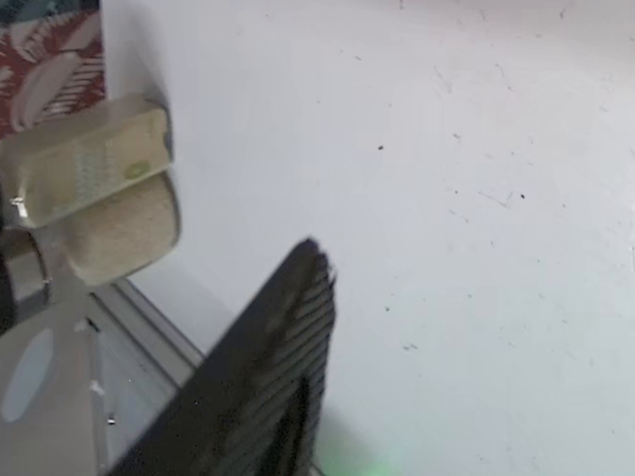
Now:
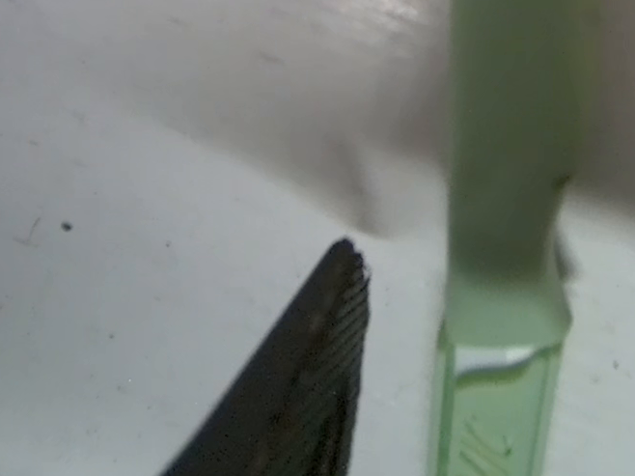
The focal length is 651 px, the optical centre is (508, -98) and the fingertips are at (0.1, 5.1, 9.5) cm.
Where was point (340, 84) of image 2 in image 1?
[633, 119]
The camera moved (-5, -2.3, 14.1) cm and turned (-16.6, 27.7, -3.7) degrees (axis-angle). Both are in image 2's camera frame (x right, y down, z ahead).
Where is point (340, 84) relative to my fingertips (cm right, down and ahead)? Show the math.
In image 1: (633, 119)
Lens distortion: small, but non-square pixels can throw off triangulation
Depth by eye ≈ 9.3 cm
Right of the camera ≈ -2.4 cm
Down from the camera ≈ 2.4 cm
Offset = (right, down, depth) - fingertips = (-2.4, 2.4, 9.3) - (0.1, 5.1, 9.5) = (-2.5, -2.7, -0.2) cm
Between the fingers? no
